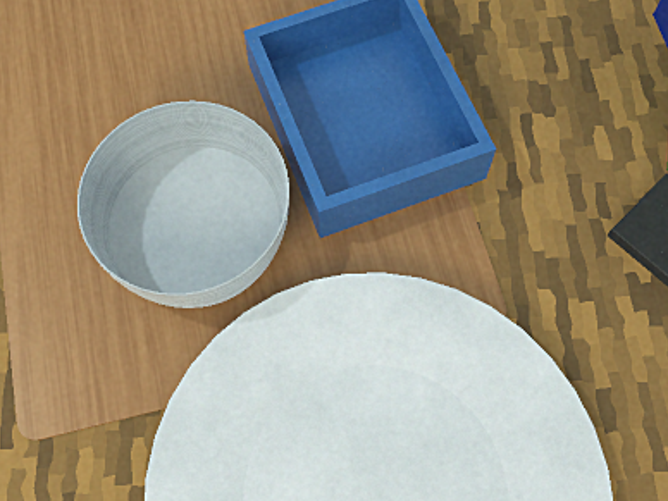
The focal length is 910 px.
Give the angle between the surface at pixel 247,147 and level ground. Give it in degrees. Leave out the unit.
78

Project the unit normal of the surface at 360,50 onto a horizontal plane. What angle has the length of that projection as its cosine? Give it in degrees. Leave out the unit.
90

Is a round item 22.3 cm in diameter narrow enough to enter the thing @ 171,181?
No.

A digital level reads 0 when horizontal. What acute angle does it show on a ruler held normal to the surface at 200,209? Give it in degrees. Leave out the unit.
90

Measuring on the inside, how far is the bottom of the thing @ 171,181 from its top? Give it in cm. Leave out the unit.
4.8

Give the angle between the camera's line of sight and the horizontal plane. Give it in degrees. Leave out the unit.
69

